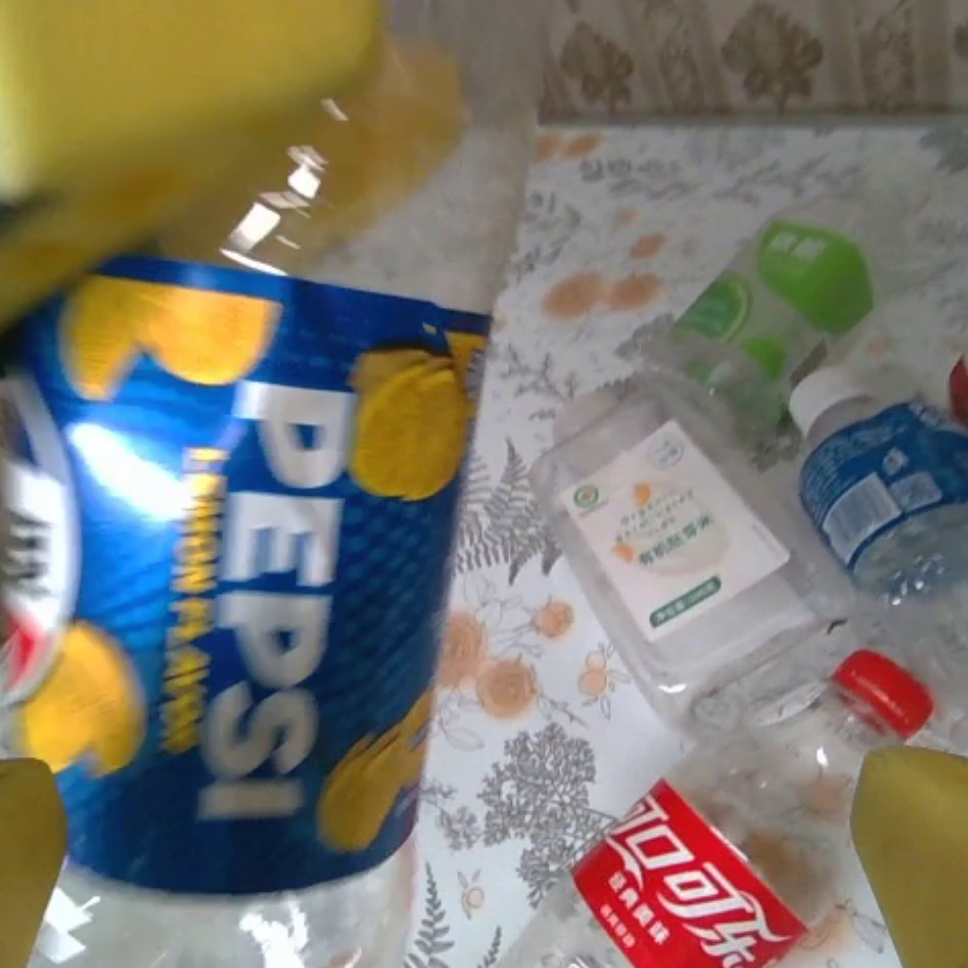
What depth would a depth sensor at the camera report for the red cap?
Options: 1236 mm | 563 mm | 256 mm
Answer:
256 mm
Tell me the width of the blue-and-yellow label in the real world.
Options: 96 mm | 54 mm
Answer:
54 mm
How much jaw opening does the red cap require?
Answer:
17 mm
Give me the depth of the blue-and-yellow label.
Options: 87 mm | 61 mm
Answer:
87 mm
